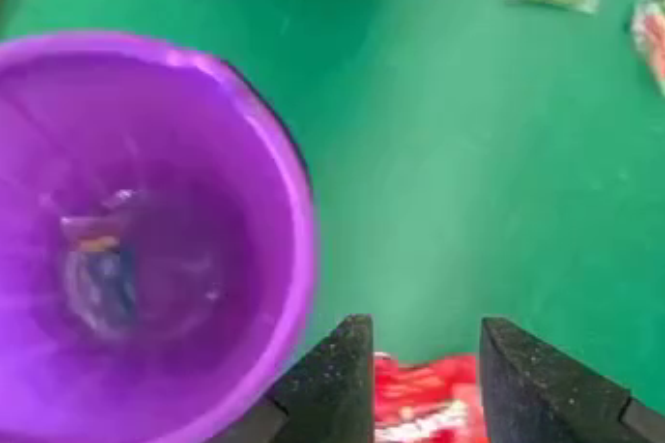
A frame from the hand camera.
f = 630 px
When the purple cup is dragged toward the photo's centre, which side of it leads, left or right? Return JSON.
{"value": "right"}
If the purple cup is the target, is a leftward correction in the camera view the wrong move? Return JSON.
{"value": "no"}
